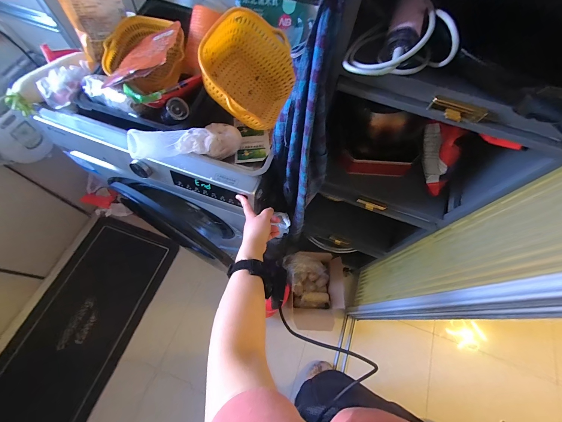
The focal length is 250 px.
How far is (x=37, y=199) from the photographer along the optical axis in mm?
1203

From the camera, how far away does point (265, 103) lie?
0.64m

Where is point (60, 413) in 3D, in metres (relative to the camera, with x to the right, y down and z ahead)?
(-1.044, 0.957, 1.161)

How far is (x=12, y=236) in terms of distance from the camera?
3.619 ft

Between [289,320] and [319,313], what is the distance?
6.35 inches

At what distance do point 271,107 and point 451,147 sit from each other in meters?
0.43

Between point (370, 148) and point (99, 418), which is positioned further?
point (99, 418)

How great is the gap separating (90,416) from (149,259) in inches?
37.19

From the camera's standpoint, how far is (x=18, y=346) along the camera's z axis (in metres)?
1.20

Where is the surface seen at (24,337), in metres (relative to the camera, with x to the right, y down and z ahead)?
(-1.274, 0.632, 1.220)

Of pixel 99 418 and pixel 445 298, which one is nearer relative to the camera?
pixel 445 298

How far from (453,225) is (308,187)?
0.46 m

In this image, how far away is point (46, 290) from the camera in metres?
1.30

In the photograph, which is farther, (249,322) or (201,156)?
(201,156)

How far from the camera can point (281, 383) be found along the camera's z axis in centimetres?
110.6

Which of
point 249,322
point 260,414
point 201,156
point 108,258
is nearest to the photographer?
point 260,414

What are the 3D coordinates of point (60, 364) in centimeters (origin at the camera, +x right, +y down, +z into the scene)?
(-111.9, 77.9, 124.6)

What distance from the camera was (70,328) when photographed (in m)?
1.27

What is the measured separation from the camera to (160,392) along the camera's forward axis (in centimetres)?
129.0

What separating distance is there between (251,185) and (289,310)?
2.824 feet

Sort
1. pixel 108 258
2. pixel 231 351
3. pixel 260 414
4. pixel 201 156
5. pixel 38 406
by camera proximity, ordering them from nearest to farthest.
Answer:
pixel 260 414 < pixel 231 351 < pixel 201 156 < pixel 38 406 < pixel 108 258

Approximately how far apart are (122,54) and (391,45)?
0.59 meters

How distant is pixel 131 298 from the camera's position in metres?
1.77
